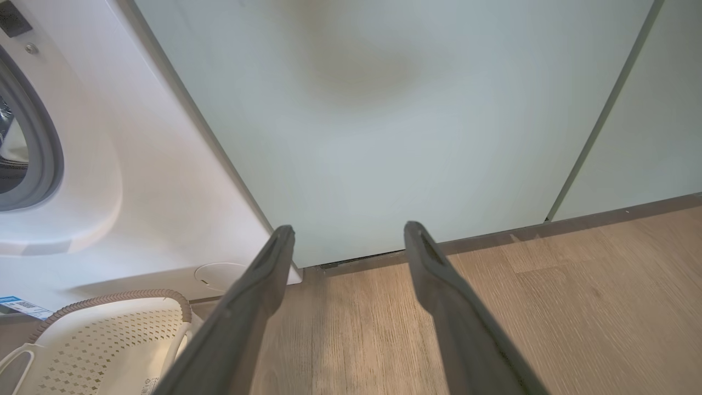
Q: Find the depth of the spot at pixel (559,338). Answer in a sentence.
A: I'd say 0.402 m.
Q: Seen from the camera, which is farther off, the spot at pixel (62,288) or the washing machine near (137,164)? Answer in a sentence.
A: It's the spot at pixel (62,288).
Q: If I'm looking through this camera, how far away is the spot at pixel (129,378)? Tell me briefly.
A: Maybe 0.457 m.
Q: From where this photo was taken, how far away is the spot at pixel (592,298)? Tell me briefly.
A: Roughly 0.433 m.
Q: Please give distance of the washing machine near (137,164) from the spot at pixel (129,378). Answer in a sentence.
A: It comes to 0.441 m.
